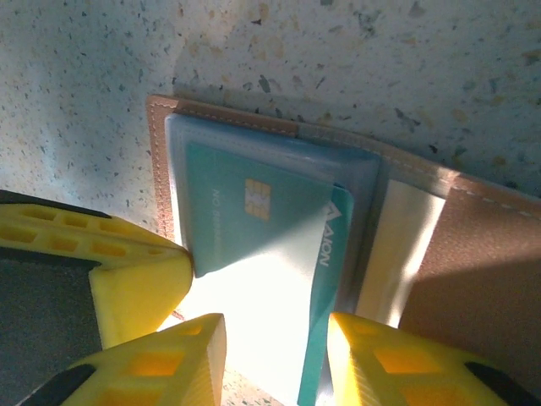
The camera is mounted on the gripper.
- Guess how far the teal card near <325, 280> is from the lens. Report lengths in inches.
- around 3.4 inches
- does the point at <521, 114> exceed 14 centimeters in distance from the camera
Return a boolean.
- false
